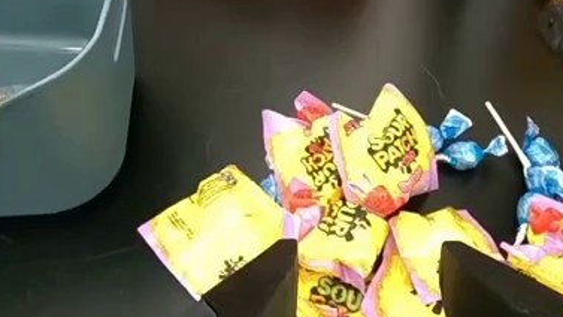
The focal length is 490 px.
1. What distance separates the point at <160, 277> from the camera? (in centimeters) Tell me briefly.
28.2cm.
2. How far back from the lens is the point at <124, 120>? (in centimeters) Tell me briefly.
It's 31.7cm away.
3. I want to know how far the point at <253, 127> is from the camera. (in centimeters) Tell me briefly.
The camera is 35.0cm from the point at <253, 127>.
